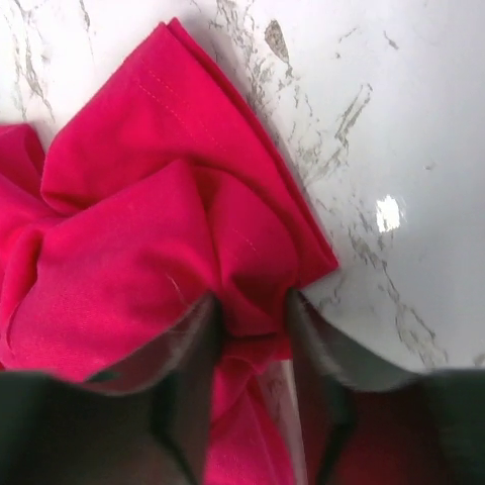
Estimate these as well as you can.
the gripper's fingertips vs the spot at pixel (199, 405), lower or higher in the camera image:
higher
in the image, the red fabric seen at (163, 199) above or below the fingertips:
above
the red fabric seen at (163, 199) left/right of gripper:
left
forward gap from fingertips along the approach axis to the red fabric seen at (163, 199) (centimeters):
3
